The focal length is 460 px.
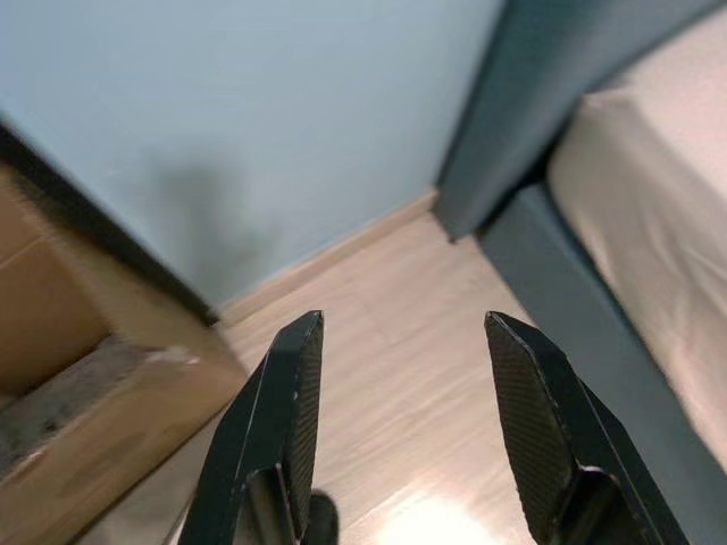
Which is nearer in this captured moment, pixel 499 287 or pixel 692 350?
pixel 692 350

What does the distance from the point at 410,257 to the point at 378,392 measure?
0.249m

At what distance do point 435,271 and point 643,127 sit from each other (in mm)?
441

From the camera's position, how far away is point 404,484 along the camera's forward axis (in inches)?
28.15

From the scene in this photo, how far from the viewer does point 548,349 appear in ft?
0.288

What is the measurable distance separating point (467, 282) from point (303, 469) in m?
0.783

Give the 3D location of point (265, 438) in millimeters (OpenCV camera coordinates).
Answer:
(-16, 26, 70)

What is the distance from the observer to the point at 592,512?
7.0cm

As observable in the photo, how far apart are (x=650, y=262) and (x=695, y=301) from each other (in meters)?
0.057

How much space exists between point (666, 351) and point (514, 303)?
322 millimetres

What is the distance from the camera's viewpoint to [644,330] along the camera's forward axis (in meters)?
0.530

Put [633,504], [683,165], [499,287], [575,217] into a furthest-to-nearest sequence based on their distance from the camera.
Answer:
[499,287], [575,217], [683,165], [633,504]

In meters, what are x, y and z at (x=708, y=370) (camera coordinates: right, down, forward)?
(0.350, 0.105, 0.471)

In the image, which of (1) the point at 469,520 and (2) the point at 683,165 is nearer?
(2) the point at 683,165

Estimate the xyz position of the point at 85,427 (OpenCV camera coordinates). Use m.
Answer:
(-0.219, 0.124, 0.356)

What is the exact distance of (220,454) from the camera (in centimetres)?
6.9

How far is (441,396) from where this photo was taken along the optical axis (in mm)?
765

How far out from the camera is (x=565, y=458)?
6.9cm

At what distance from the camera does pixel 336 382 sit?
30.06 inches

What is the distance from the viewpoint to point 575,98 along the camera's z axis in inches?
19.45

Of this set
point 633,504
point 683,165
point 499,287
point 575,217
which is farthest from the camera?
point 499,287

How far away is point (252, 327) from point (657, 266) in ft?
1.958

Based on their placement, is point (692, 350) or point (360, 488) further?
point (360, 488)
